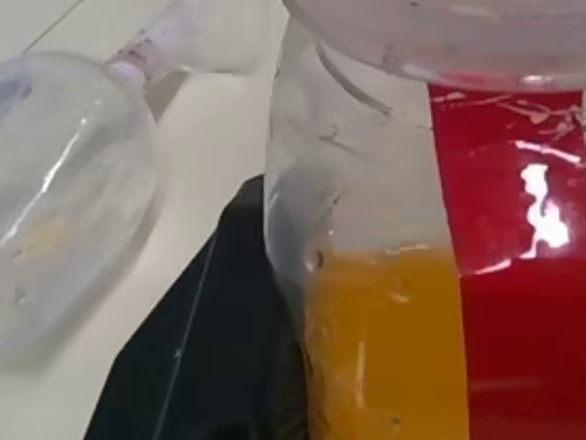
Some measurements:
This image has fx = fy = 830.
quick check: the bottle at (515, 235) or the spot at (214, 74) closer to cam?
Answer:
bottle at (515, 235)
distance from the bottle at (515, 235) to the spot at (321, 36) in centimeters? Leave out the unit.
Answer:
2.2
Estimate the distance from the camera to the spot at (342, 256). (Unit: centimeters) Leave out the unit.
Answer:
6.4
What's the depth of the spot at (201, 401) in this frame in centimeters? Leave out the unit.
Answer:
6.4
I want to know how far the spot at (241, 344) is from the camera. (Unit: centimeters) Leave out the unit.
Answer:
6.7
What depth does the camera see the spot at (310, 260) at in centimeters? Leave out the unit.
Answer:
6.7
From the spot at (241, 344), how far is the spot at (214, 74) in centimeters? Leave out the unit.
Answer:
29.9
